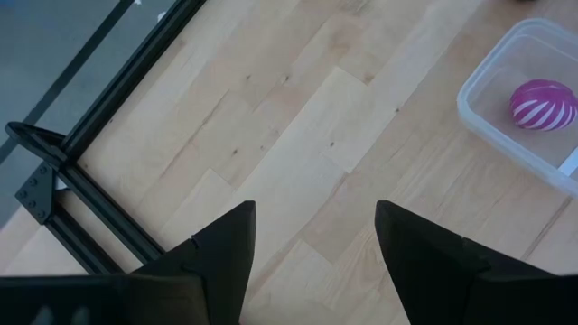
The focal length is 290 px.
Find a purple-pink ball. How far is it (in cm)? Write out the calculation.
Pixel: (543, 100)
Edges: (544, 79), (544, 130)
Span in the image = 130 - 79 = 51 px
Actual span ~ 4.9 cm
Depth = focal length * actual span / span in the image = 290 * 4.9 / 51 = 27.9 cm
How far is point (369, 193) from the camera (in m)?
0.326
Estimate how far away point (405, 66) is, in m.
0.342
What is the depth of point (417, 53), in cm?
34.2
